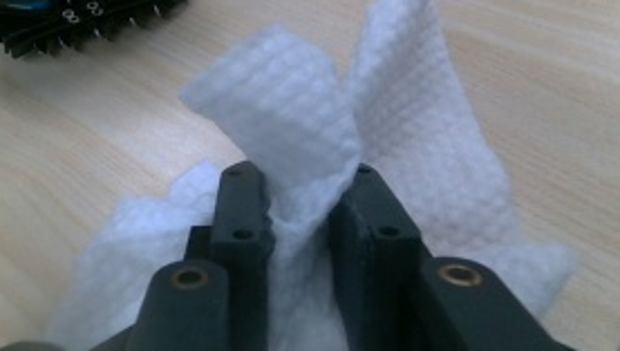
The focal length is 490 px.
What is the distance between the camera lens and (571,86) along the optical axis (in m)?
0.132

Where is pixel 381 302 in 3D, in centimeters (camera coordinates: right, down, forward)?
(1.0, 1.8, 7.1)

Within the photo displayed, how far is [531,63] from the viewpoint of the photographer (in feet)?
0.446

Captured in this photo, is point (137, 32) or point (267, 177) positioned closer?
point (267, 177)

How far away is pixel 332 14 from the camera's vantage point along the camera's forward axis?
0.148 m

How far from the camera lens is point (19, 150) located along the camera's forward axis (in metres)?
0.130

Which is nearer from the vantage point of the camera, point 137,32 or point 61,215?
point 61,215

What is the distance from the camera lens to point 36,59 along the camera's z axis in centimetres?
14.6

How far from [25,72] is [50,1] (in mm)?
35

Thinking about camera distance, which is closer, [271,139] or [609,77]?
[271,139]

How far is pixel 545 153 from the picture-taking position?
0.123 m

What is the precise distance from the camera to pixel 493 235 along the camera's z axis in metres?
0.098

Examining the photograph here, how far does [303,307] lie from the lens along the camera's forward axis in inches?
3.40

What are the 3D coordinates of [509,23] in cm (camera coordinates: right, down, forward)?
(5.5, -4.3, 14.3)

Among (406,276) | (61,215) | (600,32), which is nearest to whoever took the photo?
(406,276)

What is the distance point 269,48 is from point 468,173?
0.154 ft

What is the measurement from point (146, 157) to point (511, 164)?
9.2 centimetres

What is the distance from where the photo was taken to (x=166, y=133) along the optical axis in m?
0.131

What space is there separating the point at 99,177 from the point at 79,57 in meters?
0.046

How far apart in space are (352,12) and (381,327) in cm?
10.4

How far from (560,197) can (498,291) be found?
0.064 metres

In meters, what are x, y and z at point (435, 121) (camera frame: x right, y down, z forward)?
(0.025, -0.011, 0.102)

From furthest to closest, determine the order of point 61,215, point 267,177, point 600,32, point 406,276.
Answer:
point 600,32 → point 61,215 → point 267,177 → point 406,276
